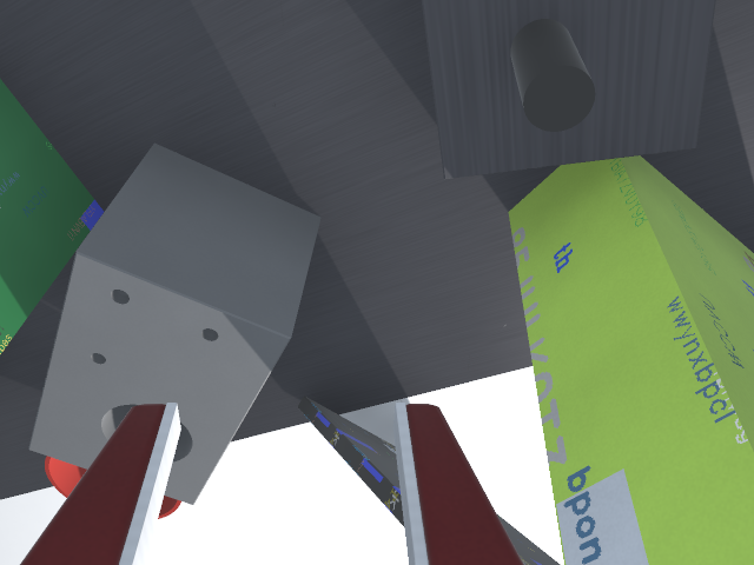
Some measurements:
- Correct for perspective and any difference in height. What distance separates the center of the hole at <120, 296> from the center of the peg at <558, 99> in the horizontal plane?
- about 133 mm
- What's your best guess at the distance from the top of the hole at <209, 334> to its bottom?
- about 4 mm
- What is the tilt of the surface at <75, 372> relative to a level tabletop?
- about 0°
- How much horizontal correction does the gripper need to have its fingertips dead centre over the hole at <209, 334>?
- about 68 mm
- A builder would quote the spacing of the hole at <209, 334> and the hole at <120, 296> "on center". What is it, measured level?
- about 29 mm
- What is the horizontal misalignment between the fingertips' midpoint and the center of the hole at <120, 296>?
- about 78 mm
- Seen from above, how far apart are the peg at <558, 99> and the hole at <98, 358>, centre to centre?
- about 159 mm
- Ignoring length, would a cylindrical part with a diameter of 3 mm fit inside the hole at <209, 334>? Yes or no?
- yes
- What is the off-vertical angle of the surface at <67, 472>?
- about 6°
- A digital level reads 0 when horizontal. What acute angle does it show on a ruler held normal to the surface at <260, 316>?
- about 0°
